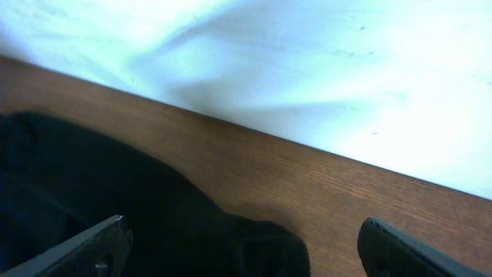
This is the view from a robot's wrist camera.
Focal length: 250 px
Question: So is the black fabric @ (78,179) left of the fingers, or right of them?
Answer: left

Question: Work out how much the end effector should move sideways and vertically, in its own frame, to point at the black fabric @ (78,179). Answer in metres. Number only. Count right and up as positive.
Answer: [-0.185, -0.086]

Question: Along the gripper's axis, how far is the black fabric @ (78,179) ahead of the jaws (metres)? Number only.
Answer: 0.158

